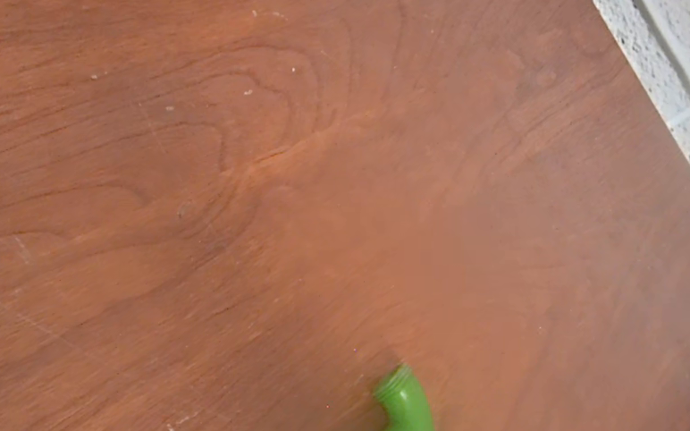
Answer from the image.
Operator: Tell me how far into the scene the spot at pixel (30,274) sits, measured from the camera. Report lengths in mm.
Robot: Relative to the camera, the spot at pixel (30,274) sits at a depth of 205 mm.
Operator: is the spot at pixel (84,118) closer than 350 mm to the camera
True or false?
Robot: true
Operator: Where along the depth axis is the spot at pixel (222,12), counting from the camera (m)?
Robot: The spot at pixel (222,12) is at a depth of 0.308 m.
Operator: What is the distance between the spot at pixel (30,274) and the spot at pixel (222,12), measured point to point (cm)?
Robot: In the real scene, the spot at pixel (30,274) and the spot at pixel (222,12) are separated by 15.8 cm, point to point.
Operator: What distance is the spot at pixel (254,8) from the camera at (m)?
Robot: The camera is separated from the spot at pixel (254,8) by 0.320 m.
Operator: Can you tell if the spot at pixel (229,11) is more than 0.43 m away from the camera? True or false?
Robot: false
